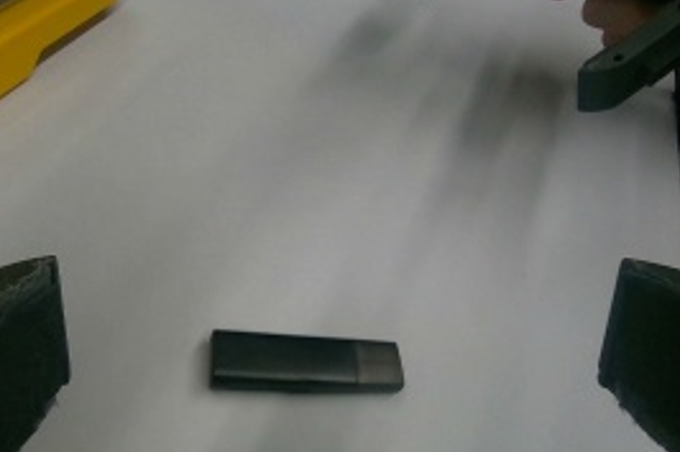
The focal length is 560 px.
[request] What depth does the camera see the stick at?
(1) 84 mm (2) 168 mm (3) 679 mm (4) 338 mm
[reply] 2
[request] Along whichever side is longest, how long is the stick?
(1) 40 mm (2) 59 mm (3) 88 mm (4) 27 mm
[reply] 2
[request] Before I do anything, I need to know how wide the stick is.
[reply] 17 mm
